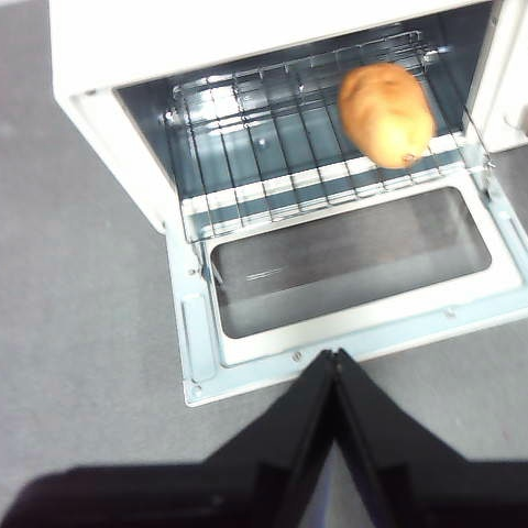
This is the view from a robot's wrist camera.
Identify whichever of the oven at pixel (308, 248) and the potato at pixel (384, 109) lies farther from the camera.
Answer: The oven
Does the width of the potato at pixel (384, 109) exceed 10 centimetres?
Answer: No
